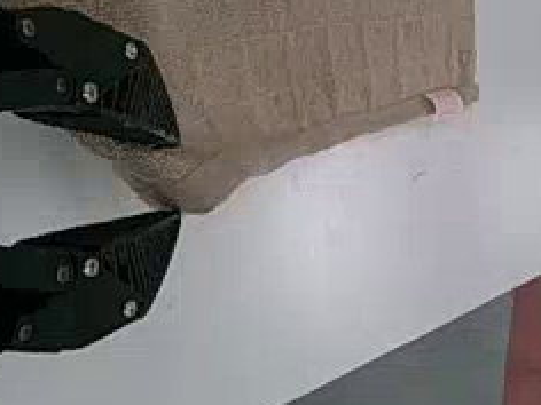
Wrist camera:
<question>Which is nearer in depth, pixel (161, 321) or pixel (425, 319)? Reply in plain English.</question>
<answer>Weighing pixel (161, 321) against pixel (425, 319) for camera distance, the nearer is pixel (161, 321).</answer>
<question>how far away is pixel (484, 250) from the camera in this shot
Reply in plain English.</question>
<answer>From the lens, pixel (484, 250) is about 44.3 centimetres away.</answer>
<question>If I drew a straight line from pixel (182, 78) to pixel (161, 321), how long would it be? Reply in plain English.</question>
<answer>Pixel (182, 78) and pixel (161, 321) sit about 12.4 centimetres from each other.</answer>
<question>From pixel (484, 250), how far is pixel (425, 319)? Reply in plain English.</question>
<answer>The 3D distance between pixel (484, 250) and pixel (425, 319) comes to 9.4 centimetres.</answer>
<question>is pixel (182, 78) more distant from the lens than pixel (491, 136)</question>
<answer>No.</answer>
